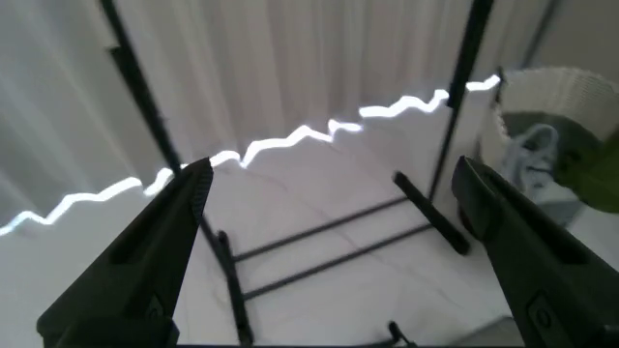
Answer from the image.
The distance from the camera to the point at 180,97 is 1203 mm.
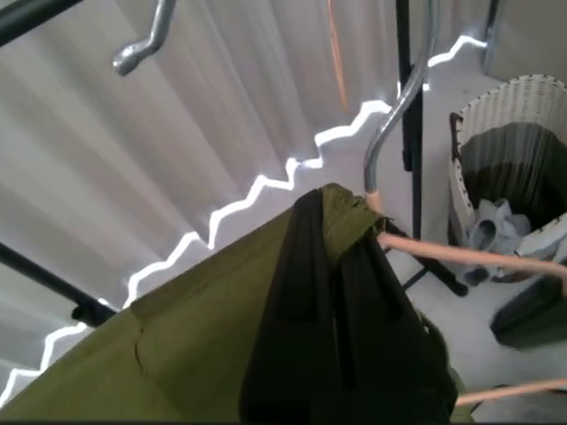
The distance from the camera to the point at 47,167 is 1092 mm.
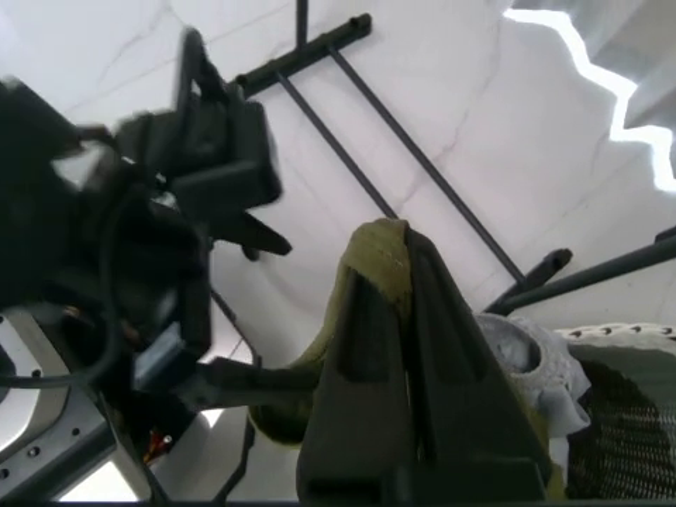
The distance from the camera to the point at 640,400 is 765 mm.
